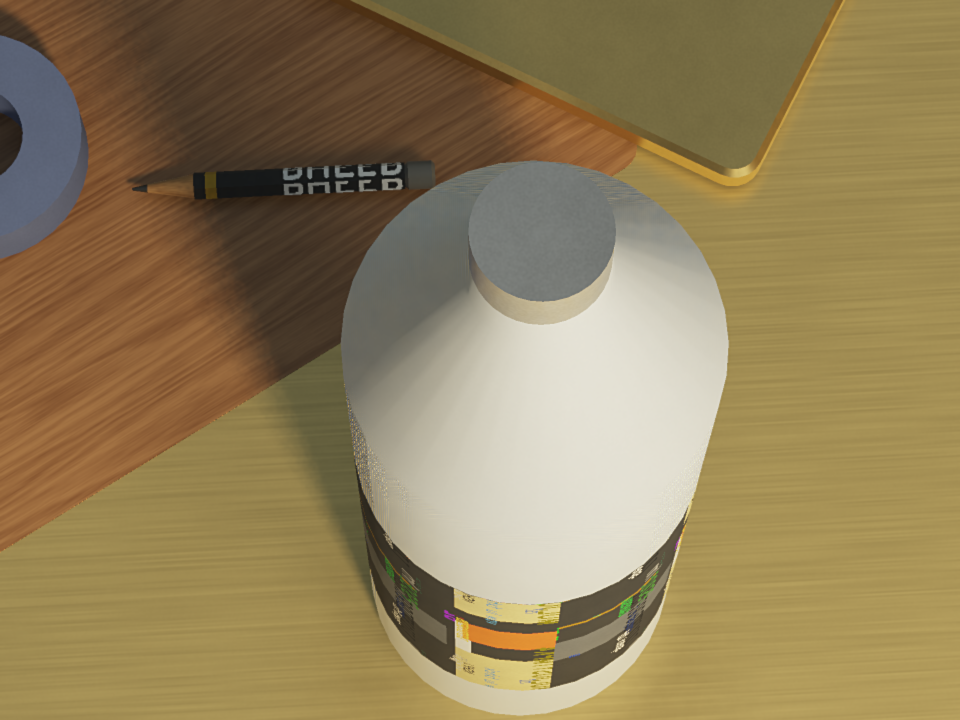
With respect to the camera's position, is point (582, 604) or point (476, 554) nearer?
point (476, 554)

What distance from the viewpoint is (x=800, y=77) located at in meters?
0.974

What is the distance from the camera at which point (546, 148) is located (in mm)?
979

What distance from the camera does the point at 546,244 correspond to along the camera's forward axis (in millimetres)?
642

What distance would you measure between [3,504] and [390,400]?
0.908 feet

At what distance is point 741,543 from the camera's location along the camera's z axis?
944 mm

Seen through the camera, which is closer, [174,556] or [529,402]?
[529,402]

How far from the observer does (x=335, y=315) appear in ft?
3.160

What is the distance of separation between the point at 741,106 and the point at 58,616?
0.258 metres

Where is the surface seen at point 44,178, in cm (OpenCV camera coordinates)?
(-13.1, -5.5, 95.5)

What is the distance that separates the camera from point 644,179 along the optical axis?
97.6 centimetres

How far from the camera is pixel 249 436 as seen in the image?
3.126 ft

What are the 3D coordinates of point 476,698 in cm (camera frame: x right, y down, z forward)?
(-0.1, 9.8, 91.4)

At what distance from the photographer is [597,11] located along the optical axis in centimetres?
97.9

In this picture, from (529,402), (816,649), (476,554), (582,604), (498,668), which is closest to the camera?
(529,402)

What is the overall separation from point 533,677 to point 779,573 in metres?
0.104

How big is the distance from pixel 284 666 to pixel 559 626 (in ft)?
0.486
